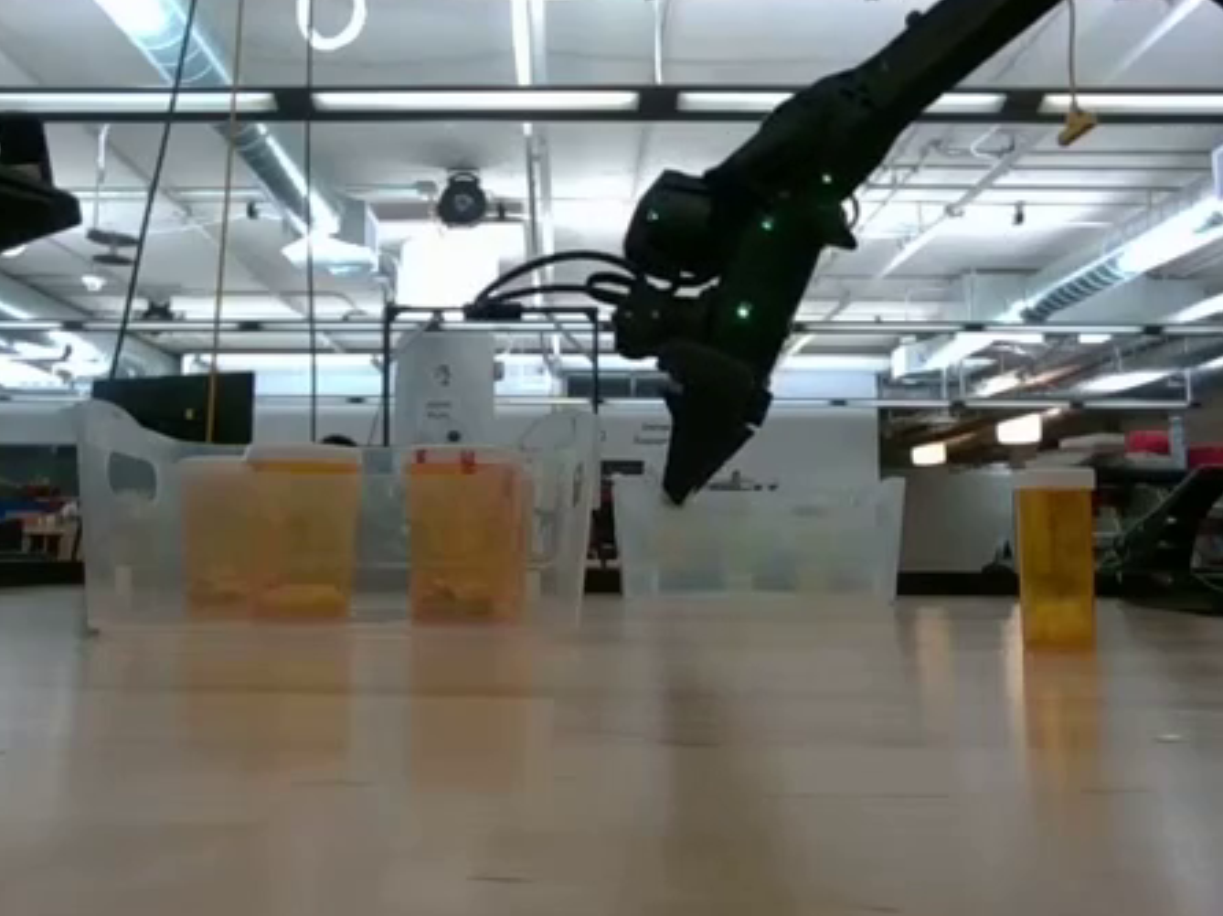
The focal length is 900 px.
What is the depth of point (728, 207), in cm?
61.7
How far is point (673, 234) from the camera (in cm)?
62.4
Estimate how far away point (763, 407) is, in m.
0.66
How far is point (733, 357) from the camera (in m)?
0.52
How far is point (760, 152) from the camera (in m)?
0.57
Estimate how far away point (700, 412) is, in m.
0.59
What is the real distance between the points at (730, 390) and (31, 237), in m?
0.35
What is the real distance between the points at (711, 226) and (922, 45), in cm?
16.5
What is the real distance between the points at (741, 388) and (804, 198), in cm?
17.8
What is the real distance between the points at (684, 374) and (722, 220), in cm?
15.0
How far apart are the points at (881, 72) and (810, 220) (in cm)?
9.8
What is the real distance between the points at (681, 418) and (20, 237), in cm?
38.1
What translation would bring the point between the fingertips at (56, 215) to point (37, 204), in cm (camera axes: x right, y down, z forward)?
-0.2, -0.2, -0.9
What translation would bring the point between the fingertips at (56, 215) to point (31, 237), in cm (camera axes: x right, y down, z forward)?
-0.9, 0.9, -0.1
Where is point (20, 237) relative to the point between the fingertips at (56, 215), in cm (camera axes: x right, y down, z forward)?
-1.0, 1.0, -0.6
